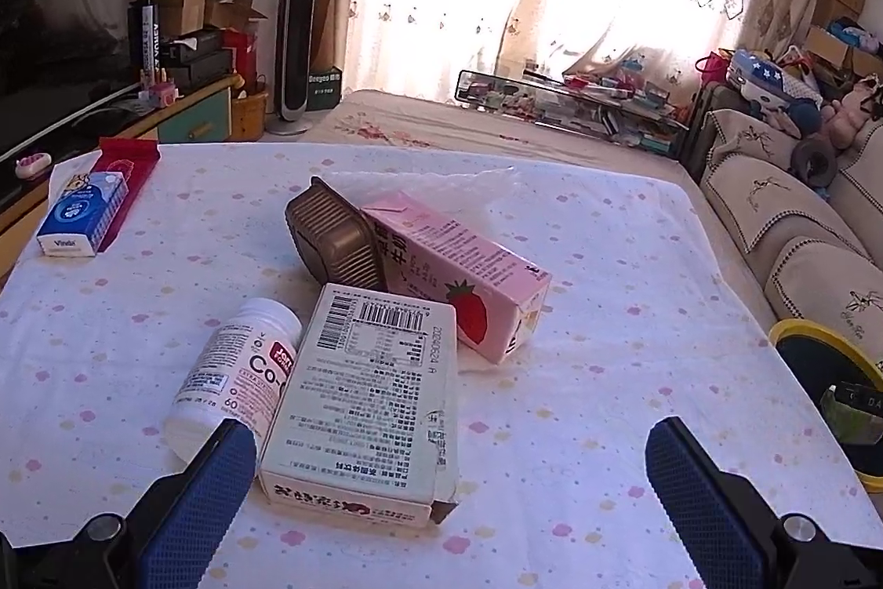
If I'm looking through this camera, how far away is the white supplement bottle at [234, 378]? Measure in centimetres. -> 18.4 cm
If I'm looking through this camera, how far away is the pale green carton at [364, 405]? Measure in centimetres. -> 20.3 cm
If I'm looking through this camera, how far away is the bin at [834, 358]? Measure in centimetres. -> 44.3 cm
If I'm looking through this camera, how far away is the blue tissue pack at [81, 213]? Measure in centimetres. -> 28.0 cm
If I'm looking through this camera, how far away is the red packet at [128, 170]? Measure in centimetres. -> 34.9 cm
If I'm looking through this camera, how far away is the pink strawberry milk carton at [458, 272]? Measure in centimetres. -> 26.1 cm
